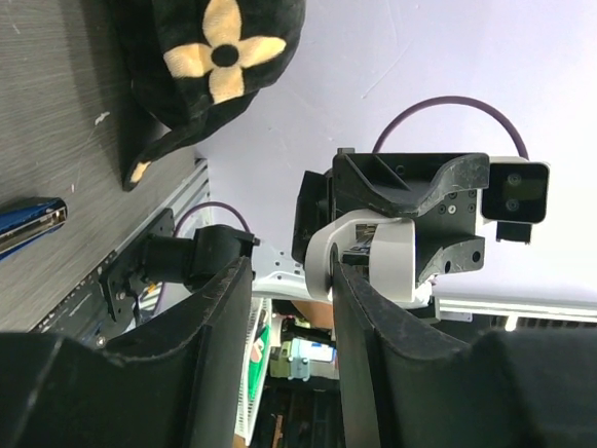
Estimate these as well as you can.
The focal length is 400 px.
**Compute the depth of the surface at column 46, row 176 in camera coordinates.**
about 356 millimetres

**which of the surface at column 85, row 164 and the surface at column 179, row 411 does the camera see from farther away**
the surface at column 85, row 164

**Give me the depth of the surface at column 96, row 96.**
about 421 millimetres

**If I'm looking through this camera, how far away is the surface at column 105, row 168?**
about 451 millimetres

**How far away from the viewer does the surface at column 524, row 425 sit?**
about 32 millimetres

